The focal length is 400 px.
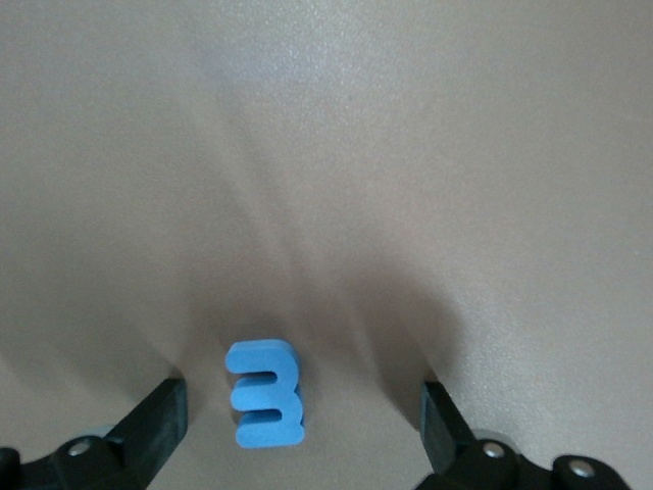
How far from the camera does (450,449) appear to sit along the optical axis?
11.3cm

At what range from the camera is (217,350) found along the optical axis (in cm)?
14.0

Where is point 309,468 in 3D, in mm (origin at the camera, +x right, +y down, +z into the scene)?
(-7, 81, 146)

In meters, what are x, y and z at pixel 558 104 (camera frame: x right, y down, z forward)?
(0.074, -0.047, 0.128)

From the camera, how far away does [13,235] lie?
13.3cm

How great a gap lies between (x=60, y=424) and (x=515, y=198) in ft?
0.592

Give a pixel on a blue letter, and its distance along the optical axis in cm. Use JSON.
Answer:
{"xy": [266, 394], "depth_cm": 13.4}

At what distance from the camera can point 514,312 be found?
0.452 ft

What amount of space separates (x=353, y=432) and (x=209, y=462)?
55mm

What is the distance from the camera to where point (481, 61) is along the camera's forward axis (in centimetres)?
12.6

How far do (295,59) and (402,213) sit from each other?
0.198ft

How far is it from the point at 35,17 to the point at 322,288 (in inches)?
4.92

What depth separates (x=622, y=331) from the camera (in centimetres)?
13.9

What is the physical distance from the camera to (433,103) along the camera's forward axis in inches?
5.02

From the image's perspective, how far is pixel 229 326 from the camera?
13.8 cm
